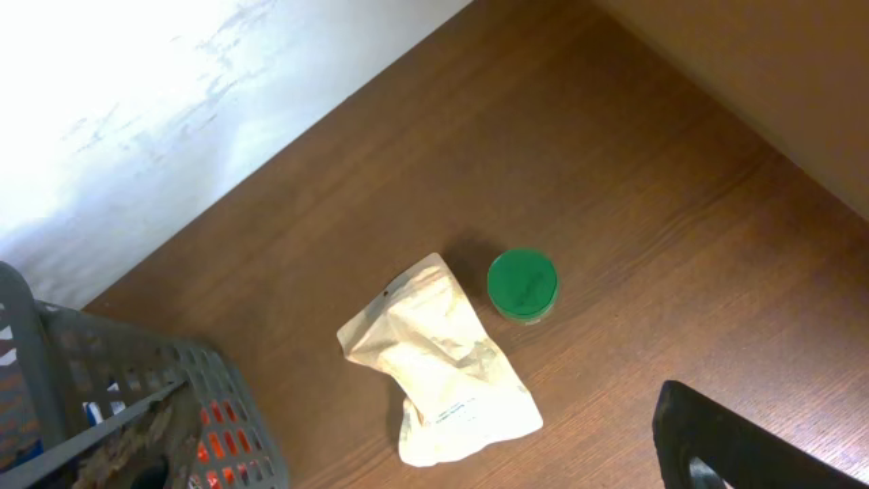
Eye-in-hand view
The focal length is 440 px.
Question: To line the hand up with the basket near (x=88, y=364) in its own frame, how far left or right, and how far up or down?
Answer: The alignment correction needed for the basket near (x=88, y=364) in the gripper frame is 25.2 cm left and 14.3 cm down.

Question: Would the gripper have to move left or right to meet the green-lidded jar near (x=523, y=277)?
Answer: Right!

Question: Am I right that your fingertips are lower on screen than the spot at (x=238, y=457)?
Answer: Nope.

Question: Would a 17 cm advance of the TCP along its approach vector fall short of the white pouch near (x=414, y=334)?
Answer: yep

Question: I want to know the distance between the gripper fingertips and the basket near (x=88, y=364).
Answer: I estimate 34.2 cm.

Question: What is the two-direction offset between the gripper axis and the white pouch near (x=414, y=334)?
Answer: In the gripper's own frame, pointing the fingers straight at the white pouch near (x=414, y=334) calls for a shift of 1.9 cm left and 21.3 cm down.

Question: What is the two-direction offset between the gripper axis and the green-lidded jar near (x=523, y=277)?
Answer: The gripper should go 8.5 cm right and 13.1 cm down.

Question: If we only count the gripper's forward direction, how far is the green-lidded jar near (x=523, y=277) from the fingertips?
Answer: 29.4 cm in the pointing direction.

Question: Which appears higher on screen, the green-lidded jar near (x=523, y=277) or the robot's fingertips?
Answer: In the camera image, the green-lidded jar near (x=523, y=277) appears higher than the robot's fingertips.

